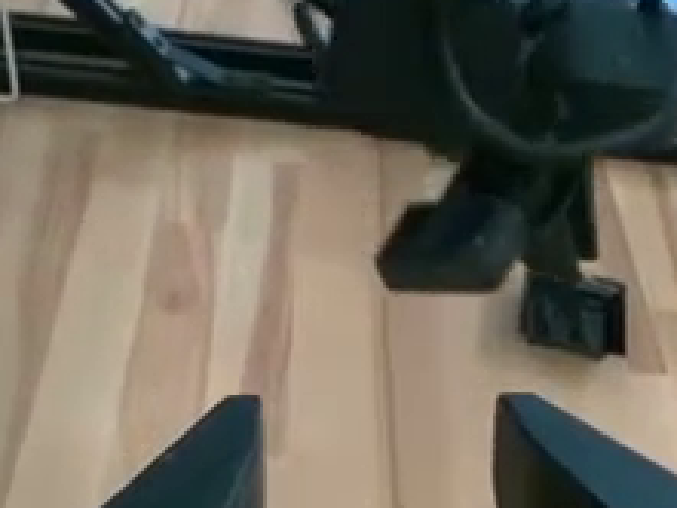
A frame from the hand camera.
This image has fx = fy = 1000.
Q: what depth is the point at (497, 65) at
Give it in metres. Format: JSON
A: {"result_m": 0.316}
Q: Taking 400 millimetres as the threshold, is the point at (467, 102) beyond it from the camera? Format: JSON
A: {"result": false}
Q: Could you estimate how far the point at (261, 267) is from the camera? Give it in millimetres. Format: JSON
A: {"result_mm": 599}
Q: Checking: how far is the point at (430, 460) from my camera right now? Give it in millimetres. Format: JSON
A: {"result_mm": 514}
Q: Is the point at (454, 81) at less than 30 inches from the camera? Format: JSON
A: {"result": true}
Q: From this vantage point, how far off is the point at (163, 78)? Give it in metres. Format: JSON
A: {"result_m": 0.683}
